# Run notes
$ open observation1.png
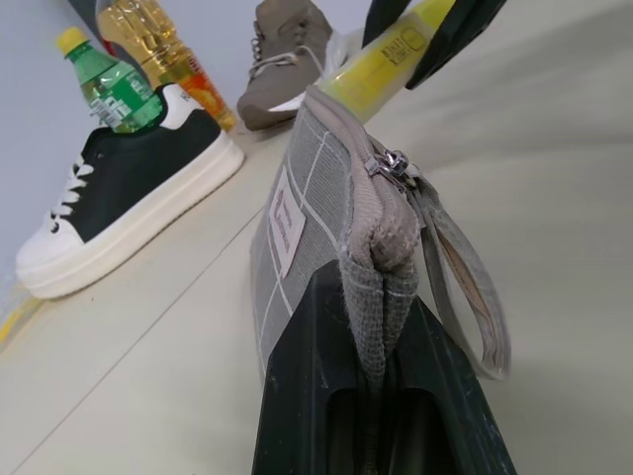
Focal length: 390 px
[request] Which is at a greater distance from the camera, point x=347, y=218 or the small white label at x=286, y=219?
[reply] The small white label at x=286, y=219
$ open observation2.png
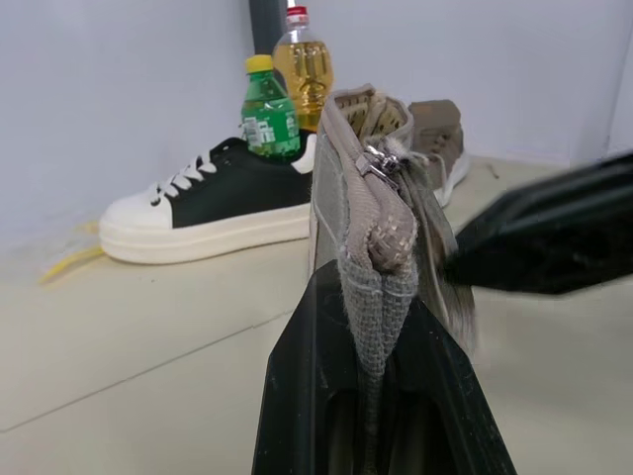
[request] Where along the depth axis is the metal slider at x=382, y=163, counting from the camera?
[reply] 3.8 in
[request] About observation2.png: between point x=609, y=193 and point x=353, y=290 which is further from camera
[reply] Point x=609, y=193
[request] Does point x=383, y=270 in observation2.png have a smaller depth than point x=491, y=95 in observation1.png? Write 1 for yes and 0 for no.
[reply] 1
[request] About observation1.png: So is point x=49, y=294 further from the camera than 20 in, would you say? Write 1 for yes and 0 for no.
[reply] 0
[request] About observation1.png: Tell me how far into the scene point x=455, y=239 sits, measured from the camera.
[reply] 4.4 in
